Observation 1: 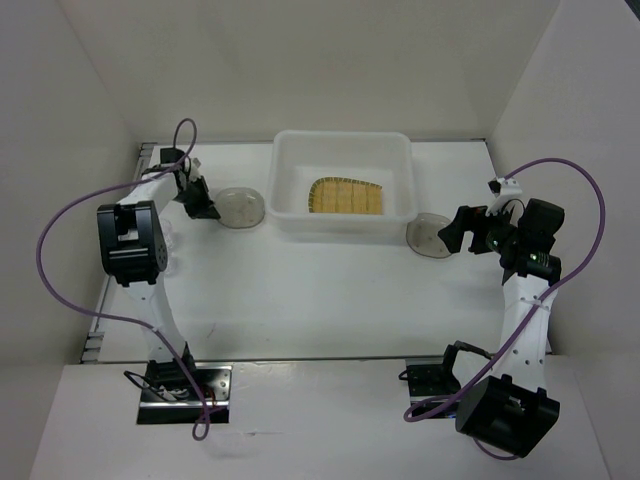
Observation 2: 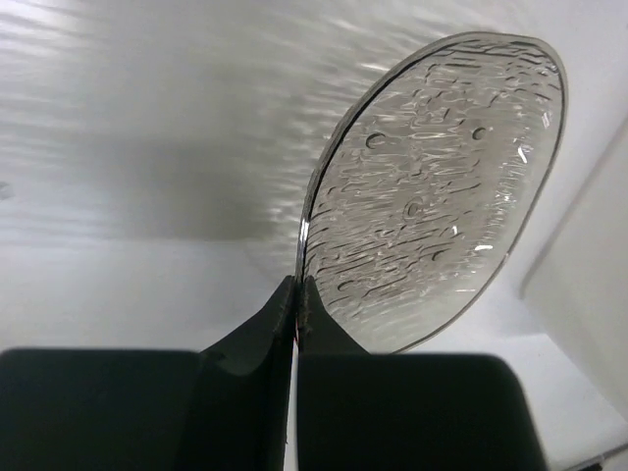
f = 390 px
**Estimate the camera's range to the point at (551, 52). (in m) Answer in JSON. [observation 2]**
{"answer_m": 0.166}

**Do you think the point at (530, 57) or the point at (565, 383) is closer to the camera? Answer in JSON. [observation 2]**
{"answer": "point at (530, 57)"}

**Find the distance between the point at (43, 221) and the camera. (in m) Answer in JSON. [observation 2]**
{"answer_m": 0.122}

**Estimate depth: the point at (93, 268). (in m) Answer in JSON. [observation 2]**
{"answer_m": 0.136}

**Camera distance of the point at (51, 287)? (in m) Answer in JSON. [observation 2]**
{"answer_m": 0.133}

